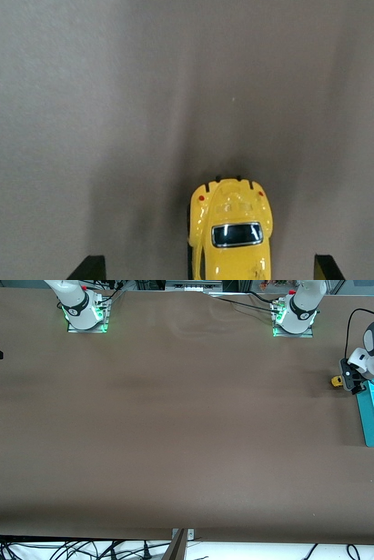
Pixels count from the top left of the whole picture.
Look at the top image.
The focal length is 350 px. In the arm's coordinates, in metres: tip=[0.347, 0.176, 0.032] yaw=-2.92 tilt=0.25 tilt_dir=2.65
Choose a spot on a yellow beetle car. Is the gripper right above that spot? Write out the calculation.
Yellow beetle car: at (230, 271)
Going straight down, the gripper lands at: (209, 256)
Gap right in the image ≈ 0.010 m
Gap up in the image ≈ -0.007 m
Image right, in the arm's axes = (cos(yaw), sin(yaw)) = (cos(-2.92), sin(-2.92)) = (-0.976, -0.220)
Image up, in the arm's axes = (-sin(yaw), cos(yaw)) = (0.220, -0.976)
Move = gap right × image right + gap up × image up = 0.010 × (-0.976, -0.220) + (-0.007) × (0.220, -0.976) = (-0.011, 0.005) m
Goal = tip + move = (0.347, 0.176) + (-0.011, 0.005) = (0.336, 0.181) m
Distance to move = √((-0.011)² + 0.005²) = 0.012 m
Lined up (within 0.02 m)? 0.012 < 0.02, so yes
